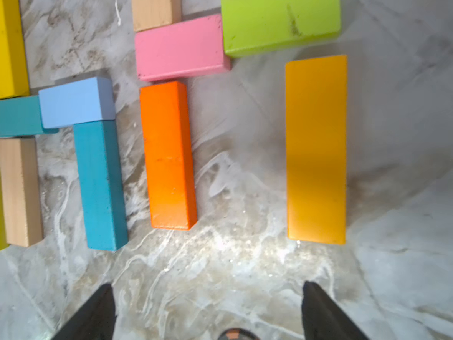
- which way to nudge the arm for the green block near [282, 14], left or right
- right
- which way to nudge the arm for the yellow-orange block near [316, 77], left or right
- right
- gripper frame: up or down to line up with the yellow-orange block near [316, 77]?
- up
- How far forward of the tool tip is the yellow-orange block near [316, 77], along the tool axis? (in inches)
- approximately 2.9 in
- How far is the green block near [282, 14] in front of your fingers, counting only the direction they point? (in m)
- approximately 0.090 m
